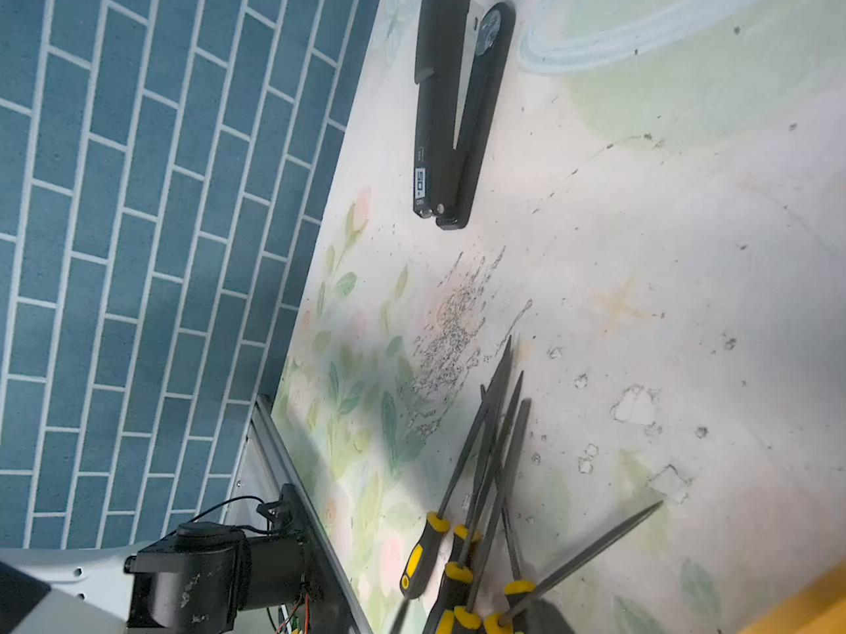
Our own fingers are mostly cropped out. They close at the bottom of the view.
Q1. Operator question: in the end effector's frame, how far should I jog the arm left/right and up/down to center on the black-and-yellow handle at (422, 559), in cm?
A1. 0.2 centimetres left, 15.2 centimetres down

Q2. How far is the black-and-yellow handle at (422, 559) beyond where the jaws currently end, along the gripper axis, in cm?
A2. 15.0 centimetres

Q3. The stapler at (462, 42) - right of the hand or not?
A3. yes

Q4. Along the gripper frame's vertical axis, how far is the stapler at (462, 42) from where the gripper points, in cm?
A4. 13.9 centimetres up

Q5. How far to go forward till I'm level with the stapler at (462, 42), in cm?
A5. 30.4 centimetres

